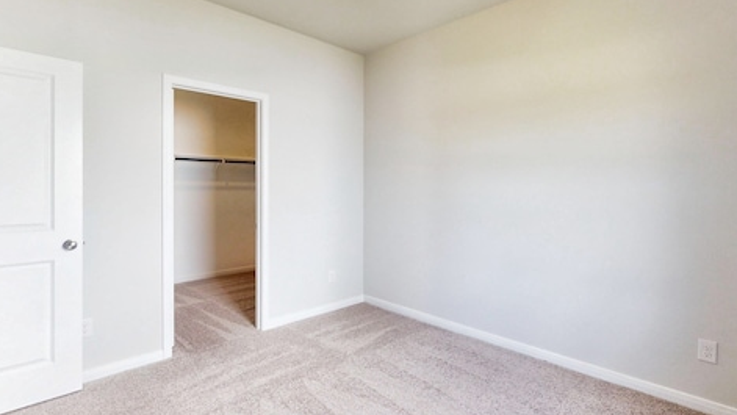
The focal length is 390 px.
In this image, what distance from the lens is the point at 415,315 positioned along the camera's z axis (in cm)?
366

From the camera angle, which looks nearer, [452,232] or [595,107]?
[595,107]

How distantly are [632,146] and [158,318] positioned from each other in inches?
131

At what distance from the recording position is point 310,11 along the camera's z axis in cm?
308

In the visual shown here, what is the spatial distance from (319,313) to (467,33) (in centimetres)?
282

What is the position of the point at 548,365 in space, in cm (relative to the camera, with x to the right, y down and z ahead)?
(124, 108, 272)

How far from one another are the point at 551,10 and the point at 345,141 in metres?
2.13

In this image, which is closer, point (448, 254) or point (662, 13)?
point (662, 13)

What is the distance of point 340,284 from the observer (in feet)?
13.1

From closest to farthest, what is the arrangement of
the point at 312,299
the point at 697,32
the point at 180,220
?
the point at 697,32 → the point at 312,299 → the point at 180,220

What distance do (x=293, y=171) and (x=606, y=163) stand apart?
247cm

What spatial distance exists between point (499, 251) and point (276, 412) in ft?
6.21

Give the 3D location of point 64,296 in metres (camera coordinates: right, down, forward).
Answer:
(-1.76, 0.51, 2.35)

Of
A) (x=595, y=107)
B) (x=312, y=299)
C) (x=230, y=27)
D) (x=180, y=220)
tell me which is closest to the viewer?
(x=595, y=107)

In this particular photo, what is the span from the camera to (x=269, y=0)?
9.51 ft

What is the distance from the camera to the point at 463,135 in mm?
3210

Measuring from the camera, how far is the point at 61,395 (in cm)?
236

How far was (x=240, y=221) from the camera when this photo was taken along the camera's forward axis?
224 inches

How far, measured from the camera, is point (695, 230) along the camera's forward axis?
211cm

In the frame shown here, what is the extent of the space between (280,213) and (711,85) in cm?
309

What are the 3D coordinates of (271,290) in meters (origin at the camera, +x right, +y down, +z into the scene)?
(-0.84, 0.71, 3.46)

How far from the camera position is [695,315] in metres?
2.14
